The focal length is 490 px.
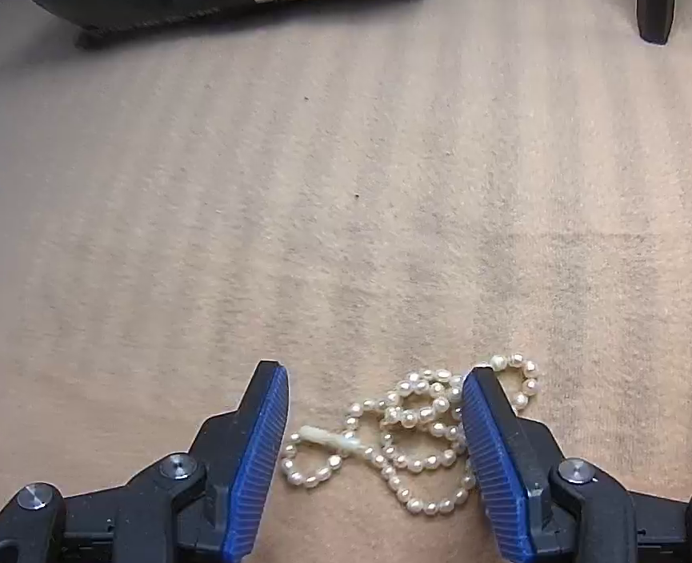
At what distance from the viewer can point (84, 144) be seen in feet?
0.739

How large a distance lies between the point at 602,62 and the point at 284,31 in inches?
5.55

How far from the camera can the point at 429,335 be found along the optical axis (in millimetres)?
140

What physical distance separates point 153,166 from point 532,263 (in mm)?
160

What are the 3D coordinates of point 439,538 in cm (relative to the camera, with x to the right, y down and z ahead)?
(2.5, 7.0, 12.0)

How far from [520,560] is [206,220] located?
0.511 ft

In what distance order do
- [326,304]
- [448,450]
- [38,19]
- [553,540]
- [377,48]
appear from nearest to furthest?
[553,540] < [448,450] < [326,304] < [377,48] < [38,19]

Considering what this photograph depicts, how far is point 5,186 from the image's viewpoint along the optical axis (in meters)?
0.241

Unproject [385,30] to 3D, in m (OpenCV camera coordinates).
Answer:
(0.016, -0.105, 0.187)

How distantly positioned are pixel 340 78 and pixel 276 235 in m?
0.071

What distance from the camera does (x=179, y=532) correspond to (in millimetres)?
70

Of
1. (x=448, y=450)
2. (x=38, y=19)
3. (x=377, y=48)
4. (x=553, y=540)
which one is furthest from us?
(x=38, y=19)

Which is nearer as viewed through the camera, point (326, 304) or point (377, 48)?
point (326, 304)

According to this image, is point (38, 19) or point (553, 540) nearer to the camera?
point (553, 540)

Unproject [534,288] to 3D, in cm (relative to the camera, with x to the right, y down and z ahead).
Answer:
(5.4, 0.3, 13.5)

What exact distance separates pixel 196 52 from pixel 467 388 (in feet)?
0.671

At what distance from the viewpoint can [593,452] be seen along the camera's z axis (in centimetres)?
11.4

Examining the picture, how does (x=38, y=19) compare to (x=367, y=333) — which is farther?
(x=38, y=19)

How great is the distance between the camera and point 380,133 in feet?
0.556

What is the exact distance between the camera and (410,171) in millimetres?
160

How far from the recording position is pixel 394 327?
144 mm

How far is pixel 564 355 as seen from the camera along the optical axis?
0.126 m
